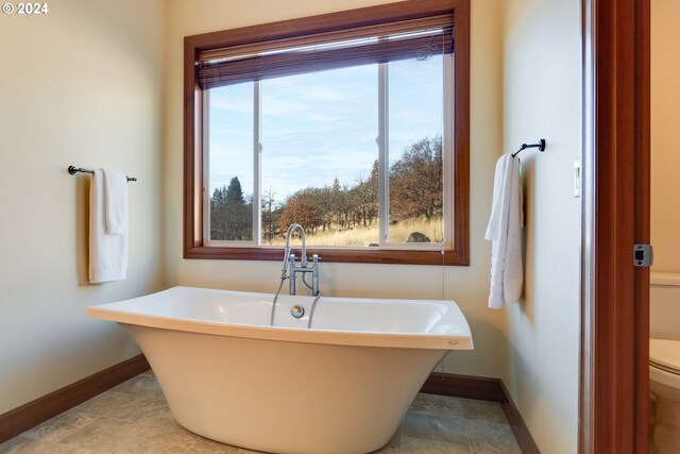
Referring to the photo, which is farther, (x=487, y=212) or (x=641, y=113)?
(x=487, y=212)

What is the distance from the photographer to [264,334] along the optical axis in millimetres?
1283

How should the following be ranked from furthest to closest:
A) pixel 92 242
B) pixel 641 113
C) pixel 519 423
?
pixel 92 242 > pixel 519 423 > pixel 641 113

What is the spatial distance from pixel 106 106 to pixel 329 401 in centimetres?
221

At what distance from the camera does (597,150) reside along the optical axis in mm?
917

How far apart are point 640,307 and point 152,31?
10.5ft

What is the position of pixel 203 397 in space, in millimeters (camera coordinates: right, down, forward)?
(-645, 803, 1516)

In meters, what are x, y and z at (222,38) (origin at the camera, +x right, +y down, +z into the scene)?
(-0.87, -1.40, 2.39)

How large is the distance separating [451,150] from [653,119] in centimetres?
99

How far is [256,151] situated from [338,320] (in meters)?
1.43

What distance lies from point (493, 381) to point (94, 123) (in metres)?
2.90

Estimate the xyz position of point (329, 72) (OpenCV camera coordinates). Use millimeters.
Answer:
(-73, -1120, 2332)

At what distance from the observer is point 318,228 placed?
2.35 meters

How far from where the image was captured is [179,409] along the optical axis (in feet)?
5.31

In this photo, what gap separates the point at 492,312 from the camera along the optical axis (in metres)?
1.95

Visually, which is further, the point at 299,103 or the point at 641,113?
the point at 299,103

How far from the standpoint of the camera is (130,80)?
7.33ft

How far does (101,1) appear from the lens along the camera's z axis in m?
2.03

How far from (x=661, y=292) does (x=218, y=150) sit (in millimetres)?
2833

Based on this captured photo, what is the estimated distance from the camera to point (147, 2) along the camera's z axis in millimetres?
2373

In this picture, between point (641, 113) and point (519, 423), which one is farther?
point (519, 423)

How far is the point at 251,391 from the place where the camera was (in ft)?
4.67

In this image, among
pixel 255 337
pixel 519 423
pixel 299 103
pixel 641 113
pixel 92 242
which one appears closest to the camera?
pixel 641 113
